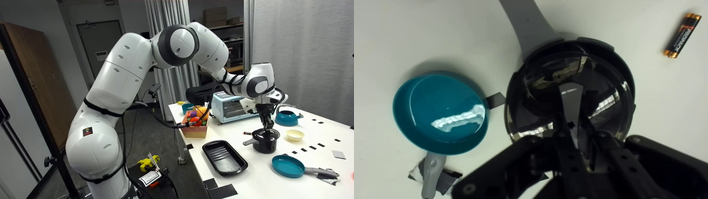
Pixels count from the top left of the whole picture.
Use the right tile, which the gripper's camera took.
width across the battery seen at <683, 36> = 16 millimeters.
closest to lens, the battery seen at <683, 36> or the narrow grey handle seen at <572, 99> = The narrow grey handle.
